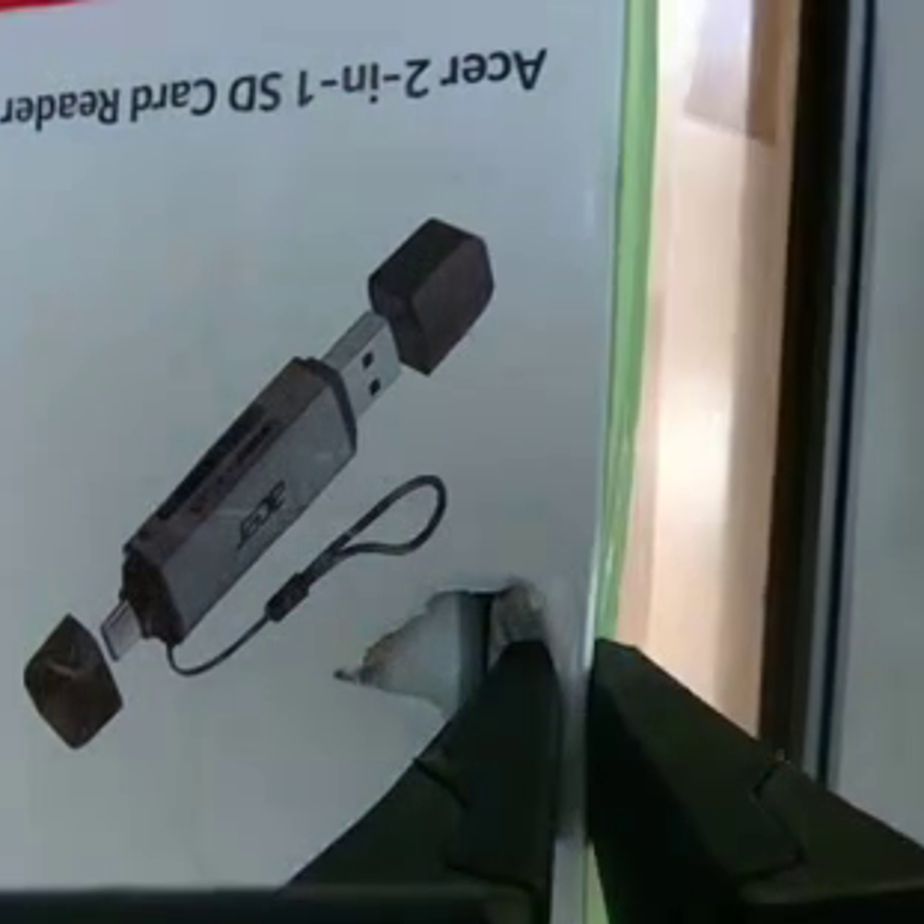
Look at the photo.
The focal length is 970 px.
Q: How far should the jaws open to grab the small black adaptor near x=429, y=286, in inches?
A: approximately 0.6in
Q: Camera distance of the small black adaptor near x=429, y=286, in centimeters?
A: approximately 11.0cm
